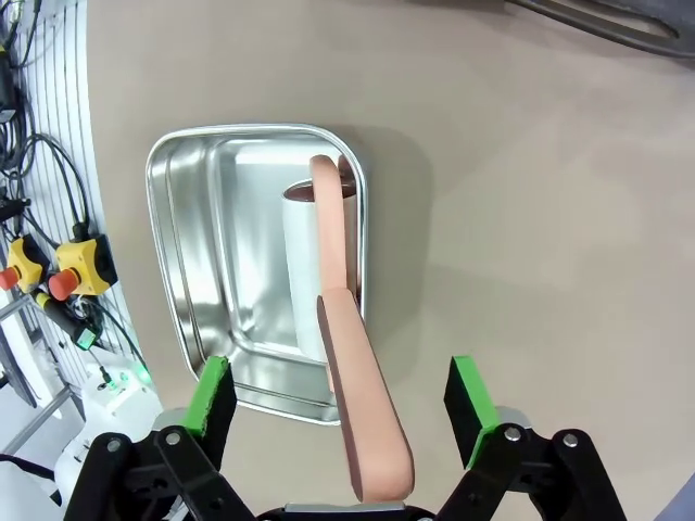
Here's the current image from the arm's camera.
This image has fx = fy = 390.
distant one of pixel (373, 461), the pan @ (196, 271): The pan @ (196, 271)
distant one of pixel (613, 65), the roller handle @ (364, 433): Pixel (613, 65)
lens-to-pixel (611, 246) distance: 20.1 centimeters
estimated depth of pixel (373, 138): 21.6 centimeters
